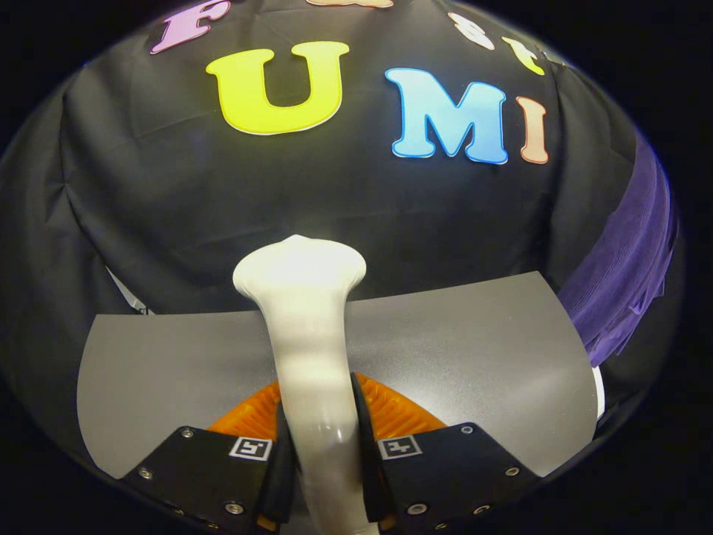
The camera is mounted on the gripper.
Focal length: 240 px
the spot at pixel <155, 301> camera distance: 569 mm
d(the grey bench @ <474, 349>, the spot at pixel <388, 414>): 139 mm
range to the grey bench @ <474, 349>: 195 mm
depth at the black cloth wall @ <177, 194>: 437 mm
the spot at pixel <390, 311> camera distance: 224 mm
